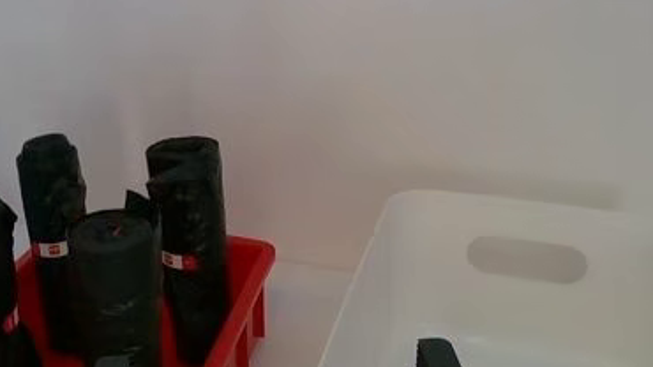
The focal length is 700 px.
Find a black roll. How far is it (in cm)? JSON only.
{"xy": [184, 164], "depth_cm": 43.1}
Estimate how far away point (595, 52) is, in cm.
49.7
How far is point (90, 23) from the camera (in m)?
0.60
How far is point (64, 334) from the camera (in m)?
0.50
